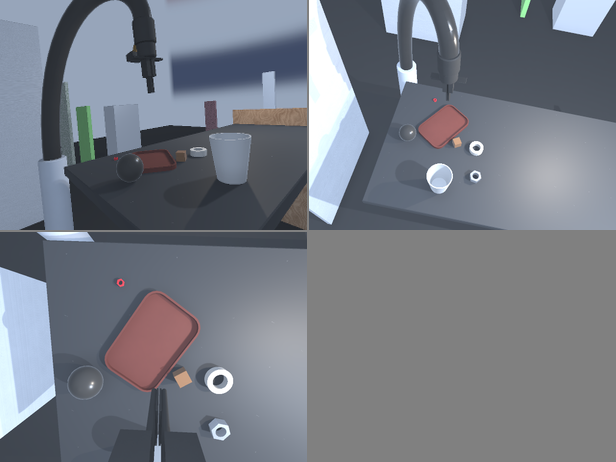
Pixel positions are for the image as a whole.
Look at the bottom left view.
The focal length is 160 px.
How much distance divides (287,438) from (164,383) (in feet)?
1.081

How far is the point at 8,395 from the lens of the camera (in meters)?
0.561

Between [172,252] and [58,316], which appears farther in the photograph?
[58,316]

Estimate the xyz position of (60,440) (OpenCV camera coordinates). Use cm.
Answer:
(-22.5, 22.6, 37.7)

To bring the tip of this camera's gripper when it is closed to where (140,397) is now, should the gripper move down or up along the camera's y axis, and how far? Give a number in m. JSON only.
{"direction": "down", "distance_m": 0.074}

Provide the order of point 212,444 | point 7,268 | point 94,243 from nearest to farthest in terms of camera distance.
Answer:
1. point 94,243
2. point 212,444
3. point 7,268

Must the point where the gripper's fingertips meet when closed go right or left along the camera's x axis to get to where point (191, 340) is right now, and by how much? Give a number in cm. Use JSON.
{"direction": "right", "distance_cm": 7.5}

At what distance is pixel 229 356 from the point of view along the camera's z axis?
0.340 meters

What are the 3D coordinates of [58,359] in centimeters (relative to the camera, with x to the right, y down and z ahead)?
(-20.8, 2.7, 34.2)

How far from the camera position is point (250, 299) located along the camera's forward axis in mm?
319

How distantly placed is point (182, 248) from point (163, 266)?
4.9 cm

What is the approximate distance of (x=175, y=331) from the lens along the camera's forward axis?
32.8 cm

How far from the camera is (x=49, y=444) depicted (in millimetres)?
1089

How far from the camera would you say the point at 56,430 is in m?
1.070

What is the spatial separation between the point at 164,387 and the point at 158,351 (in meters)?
0.084

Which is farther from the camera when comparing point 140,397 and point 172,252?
point 140,397

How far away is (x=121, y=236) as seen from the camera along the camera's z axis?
860 millimetres

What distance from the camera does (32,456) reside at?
1.107 meters

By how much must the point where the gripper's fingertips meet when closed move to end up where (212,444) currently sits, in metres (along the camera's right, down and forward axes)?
(0.140, 0.195, 0.257)

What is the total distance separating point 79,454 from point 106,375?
0.219m

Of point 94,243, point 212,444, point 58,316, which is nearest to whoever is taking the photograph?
point 94,243

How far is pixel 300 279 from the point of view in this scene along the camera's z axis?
12.29 inches

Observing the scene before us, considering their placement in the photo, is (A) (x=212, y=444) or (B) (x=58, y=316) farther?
(A) (x=212, y=444)

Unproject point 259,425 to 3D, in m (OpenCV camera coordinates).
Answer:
(0.250, 0.186, 0.369)

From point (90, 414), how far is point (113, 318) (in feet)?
0.757

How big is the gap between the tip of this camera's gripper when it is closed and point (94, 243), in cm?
32.6

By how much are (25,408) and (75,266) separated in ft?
2.107
